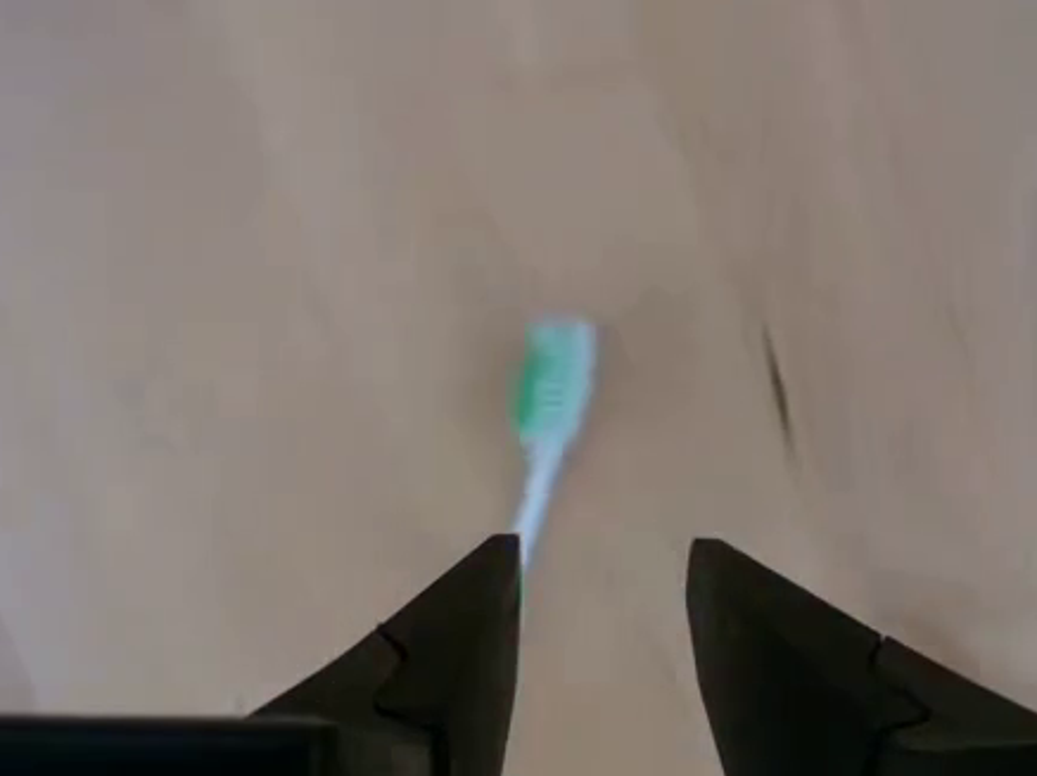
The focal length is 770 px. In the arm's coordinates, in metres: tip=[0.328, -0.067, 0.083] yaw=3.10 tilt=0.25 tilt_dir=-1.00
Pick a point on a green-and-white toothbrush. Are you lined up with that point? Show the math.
Green-and-white toothbrush: pixel (554, 388)
Going straight down, the gripper lands at: (623, 458)
Offset right in the image ≈ -0.018 m
Offset up in the image ≈ 0.018 m
Image right, in the arm's axes = (cos(yaw), sin(yaw)) = (cos(3.10), sin(3.10)) = (-0.999, 0.042)
Image up, in the arm's axes = (-sin(yaw), cos(yaw)) = (-0.042, -0.999)
Move = offset right · image right + offset up · image up = -0.018 · (-0.999, 0.042) + 0.018 · (-0.042, -0.999) = (0.017, -0.019) m
New position = tip + move = (0.328, -0.067) + (0.017, -0.019) = (0.345, -0.086) m
Length of the move = √(0.017² + (-0.019)²) = 0.025 m
Lined up (within 0.02 m)? 0.025 ≥ 0.02, so no
